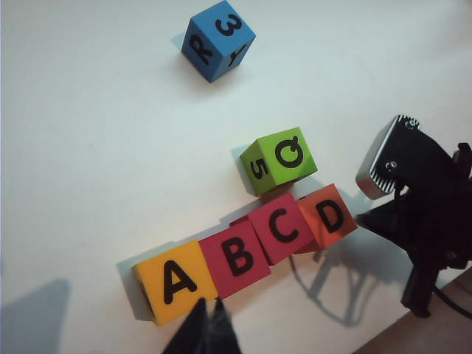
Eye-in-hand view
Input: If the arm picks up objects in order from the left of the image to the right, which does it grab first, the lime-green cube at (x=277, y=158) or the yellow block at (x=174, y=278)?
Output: The yellow block.
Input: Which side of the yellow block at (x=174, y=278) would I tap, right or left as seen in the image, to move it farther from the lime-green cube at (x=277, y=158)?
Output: Right.
